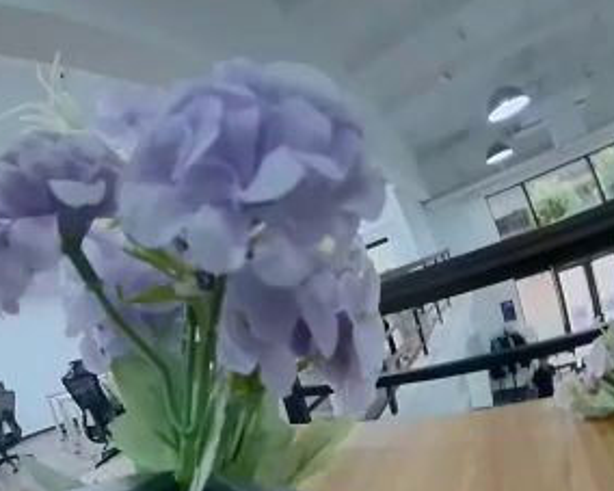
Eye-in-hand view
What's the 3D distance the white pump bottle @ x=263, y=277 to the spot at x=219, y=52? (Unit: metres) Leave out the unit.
white pump bottle not found
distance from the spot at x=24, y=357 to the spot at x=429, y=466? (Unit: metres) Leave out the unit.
5.484
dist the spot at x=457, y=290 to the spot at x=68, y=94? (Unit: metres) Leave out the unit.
3.122
